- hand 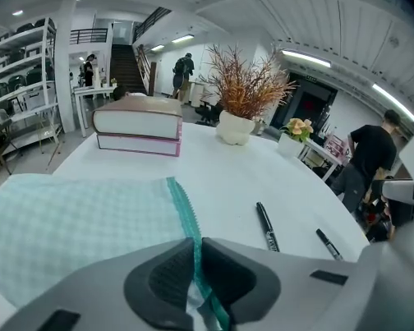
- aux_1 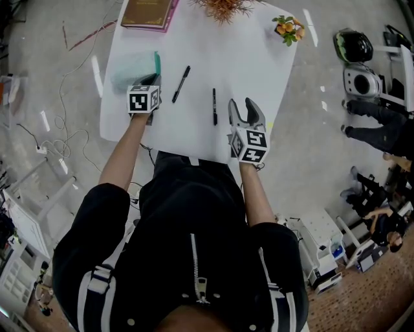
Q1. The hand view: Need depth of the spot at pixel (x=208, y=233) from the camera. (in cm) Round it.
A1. 12 centimeters

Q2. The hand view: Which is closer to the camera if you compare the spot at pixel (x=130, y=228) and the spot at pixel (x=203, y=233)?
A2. the spot at pixel (x=130, y=228)

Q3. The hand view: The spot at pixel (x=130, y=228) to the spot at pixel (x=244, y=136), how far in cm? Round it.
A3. 35 centimeters

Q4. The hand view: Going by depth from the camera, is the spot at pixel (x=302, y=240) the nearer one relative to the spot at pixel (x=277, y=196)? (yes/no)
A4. yes

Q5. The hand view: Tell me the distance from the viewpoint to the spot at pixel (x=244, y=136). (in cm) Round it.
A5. 36 centimeters

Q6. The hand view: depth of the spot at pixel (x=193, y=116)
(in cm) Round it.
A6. 326 centimeters

